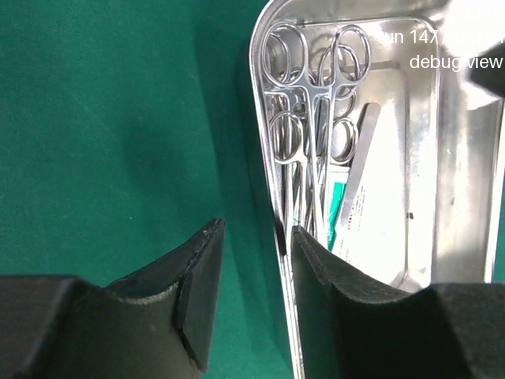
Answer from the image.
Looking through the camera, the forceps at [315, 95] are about 17.0cm away.
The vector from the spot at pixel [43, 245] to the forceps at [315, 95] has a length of 15.7cm.
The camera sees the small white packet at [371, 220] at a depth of 21.8cm.
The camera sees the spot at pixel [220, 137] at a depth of 16.5cm.
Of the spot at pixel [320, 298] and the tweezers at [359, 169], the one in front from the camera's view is the spot at pixel [320, 298].
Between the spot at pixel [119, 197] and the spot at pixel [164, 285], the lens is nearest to the spot at pixel [164, 285].
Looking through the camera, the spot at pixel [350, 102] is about 18.7cm away.
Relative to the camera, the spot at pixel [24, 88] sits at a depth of 12.8cm.
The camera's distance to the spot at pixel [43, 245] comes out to 14.5cm.
